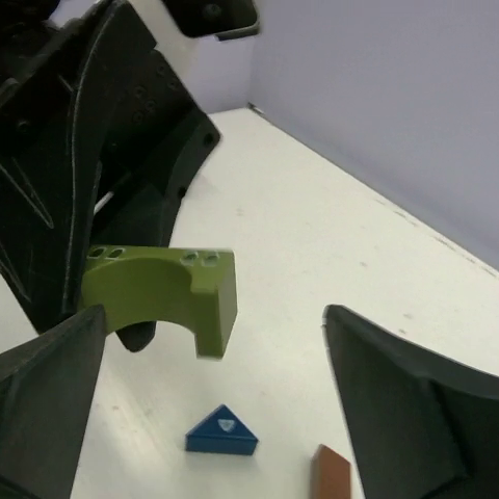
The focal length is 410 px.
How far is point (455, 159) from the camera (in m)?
0.585
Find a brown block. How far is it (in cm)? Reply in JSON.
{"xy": [331, 470], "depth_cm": 30.1}
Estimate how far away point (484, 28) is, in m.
0.510
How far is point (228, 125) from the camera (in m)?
0.837
